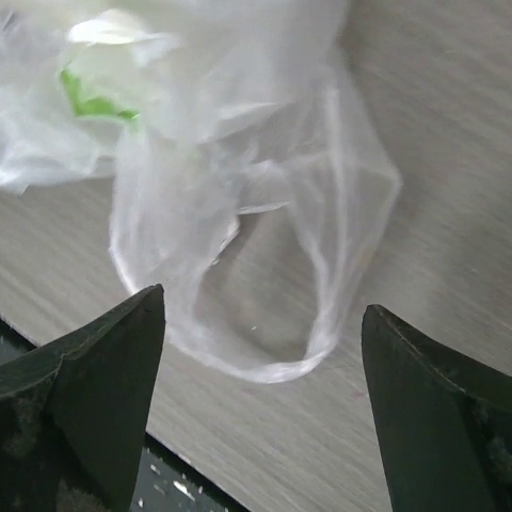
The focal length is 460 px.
> Can you confirm the bag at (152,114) lies to the right of the end effector? Answer in JSON.
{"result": false}
> how far till the fingertips are even with the bag
Use centimeters. A rough figure will do. Answer in JSON.
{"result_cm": 11}
